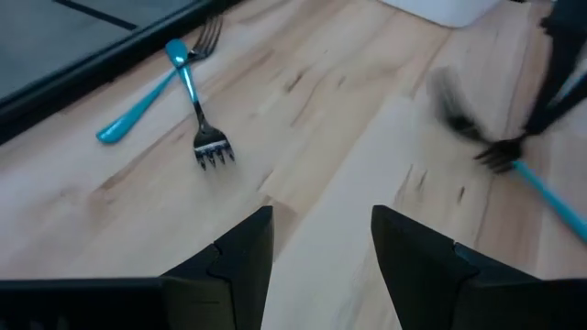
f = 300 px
Operator: If a robot asked for the item further right, in the camera's view, chose wrongly, which did it take, the teal-and-white handle at pixel (571, 218) or the fork at pixel (111, 134)?
[a] the fork [b] the teal-and-white handle
Robot: [a] the fork
Operator: Taking x as the pixel column, increasing rightward, which object would argmin over x return: the fork at pixel (111, 134) or the teal-and-white handle at pixel (571, 218)?
[a] the fork [b] the teal-and-white handle
Robot: [a] the fork
Operator: Treating the image as a 2D array with row 0 at the bottom, is the fork at pixel (111, 134) in a higher-numbered row than the teal-and-white handle at pixel (571, 218)?
[a] no [b] yes
Robot: [b] yes
